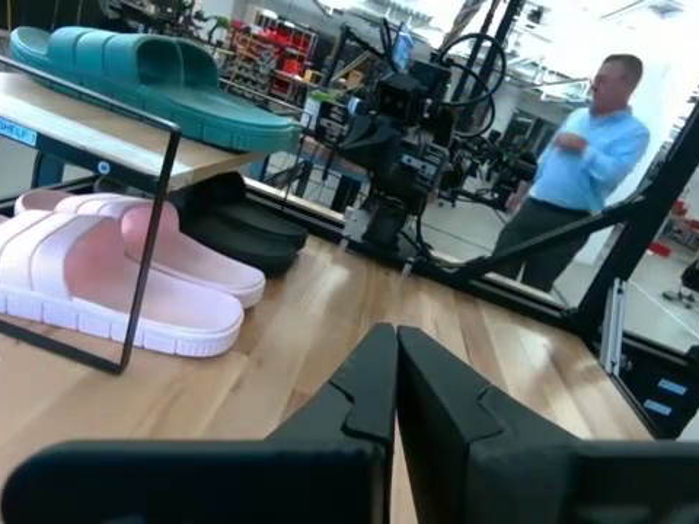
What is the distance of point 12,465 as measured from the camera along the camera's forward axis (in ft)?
0.795

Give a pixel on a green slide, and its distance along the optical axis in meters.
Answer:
(153,80), 0.424 meters

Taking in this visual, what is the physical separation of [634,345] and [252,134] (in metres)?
0.687

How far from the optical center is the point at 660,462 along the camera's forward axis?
0.034 meters

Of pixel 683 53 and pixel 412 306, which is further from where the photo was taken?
pixel 683 53

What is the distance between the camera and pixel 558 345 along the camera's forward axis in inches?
27.24

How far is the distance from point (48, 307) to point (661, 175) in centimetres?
76.3

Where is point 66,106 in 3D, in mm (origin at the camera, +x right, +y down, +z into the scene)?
(-215, -118, 360)

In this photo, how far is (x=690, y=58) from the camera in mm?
3945

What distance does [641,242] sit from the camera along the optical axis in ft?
2.290

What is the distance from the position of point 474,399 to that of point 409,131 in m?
0.602

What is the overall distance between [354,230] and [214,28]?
4560mm

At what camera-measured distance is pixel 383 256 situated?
2.444ft

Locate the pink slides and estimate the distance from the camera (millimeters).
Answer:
[82,270], 372 millimeters

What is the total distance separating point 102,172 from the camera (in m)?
0.287

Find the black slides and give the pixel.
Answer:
(241,232)

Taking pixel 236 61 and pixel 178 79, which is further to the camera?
pixel 236 61

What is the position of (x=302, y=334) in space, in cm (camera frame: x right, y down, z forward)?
(-4.7, 7.1, 46.8)

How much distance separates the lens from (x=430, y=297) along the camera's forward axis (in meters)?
0.690

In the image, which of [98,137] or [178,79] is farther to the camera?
[178,79]
